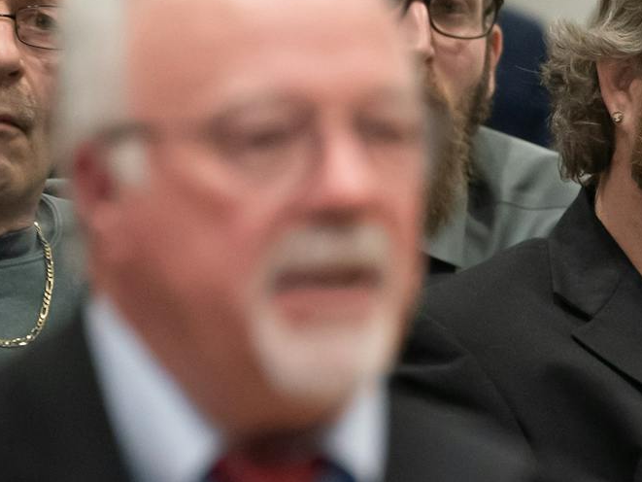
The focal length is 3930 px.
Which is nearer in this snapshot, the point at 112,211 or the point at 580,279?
the point at 112,211

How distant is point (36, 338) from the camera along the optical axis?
514cm

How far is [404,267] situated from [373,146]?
87 millimetres

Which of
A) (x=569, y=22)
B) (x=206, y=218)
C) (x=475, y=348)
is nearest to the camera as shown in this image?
(x=206, y=218)

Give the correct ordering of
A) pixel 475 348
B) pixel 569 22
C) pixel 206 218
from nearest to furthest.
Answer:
pixel 206 218
pixel 475 348
pixel 569 22

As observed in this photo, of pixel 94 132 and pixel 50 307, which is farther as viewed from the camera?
pixel 50 307

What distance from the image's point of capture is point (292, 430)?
2.50 meters

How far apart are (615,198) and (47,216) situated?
85 centimetres

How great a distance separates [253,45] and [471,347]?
7.98 ft

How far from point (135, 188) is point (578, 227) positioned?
2.72 m

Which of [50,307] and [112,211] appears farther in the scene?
[50,307]

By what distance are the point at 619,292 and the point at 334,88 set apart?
2.58 meters

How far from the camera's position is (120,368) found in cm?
253

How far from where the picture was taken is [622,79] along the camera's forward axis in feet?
17.5

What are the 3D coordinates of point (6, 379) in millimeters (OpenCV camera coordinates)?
(-206, 91, 2578)

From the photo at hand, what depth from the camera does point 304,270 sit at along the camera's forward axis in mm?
2387

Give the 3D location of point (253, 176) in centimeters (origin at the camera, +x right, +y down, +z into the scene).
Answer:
(-4, -4, 238)

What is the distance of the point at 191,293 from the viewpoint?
2.41m

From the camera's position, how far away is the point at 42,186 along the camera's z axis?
5259 millimetres

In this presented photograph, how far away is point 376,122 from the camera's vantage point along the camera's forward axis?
2.44 meters

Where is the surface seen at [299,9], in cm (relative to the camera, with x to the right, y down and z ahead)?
(-1, -14, 240)

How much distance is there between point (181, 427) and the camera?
247 centimetres

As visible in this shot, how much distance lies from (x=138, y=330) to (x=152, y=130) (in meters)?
0.17
